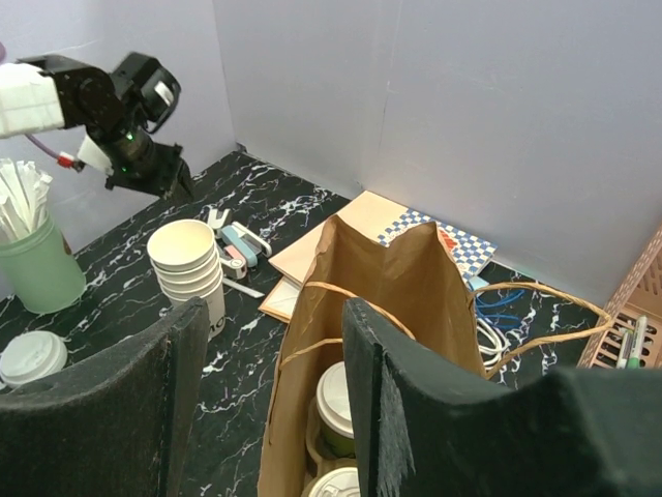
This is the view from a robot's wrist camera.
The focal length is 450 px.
distance camera to the white sip lid at (333,400): 0.47 meters
depth at pixel (649,300): 0.70 meters
extra camera distance pixel (173,214) compared to pixel (415,321): 0.45 meters
camera-to-pixel (300,413) distance: 0.46 meters
distance camera to pixel (144,414): 0.08 meters
true distance the white sip lid at (333,400) to pixel (649,300): 0.53 meters
